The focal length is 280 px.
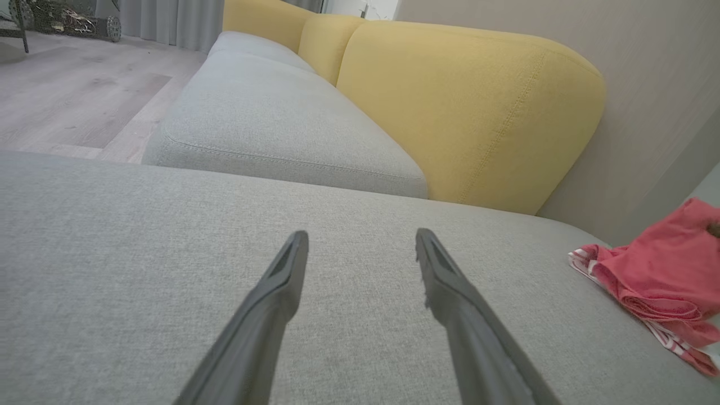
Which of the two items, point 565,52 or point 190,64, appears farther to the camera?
point 190,64

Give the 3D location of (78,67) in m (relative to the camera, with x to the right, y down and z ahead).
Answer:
(-1.589, -0.832, 1.451)

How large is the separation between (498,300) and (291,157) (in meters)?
0.390

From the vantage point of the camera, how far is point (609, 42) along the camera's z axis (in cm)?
62.8

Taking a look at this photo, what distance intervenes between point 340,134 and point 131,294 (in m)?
0.504

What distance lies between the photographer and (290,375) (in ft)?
0.461

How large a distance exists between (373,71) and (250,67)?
44.6 centimetres

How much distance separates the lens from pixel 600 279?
1.065ft

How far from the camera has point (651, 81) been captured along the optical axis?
55.5 centimetres

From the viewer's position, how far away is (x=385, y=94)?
0.945 metres

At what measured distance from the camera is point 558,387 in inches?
7.21

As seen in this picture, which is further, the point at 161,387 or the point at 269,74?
the point at 269,74

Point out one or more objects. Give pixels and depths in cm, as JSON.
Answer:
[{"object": "beige wall", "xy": [646, 84], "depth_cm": 56.4}, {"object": "yellow backrest", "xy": [467, 112], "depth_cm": 60.7}]

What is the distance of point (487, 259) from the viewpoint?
0.297 meters

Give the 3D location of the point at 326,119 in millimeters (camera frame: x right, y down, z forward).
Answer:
(-77, -221, 635)

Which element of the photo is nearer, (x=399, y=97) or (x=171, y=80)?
(x=399, y=97)

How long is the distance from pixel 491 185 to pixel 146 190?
610mm

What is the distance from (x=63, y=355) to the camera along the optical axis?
117 mm
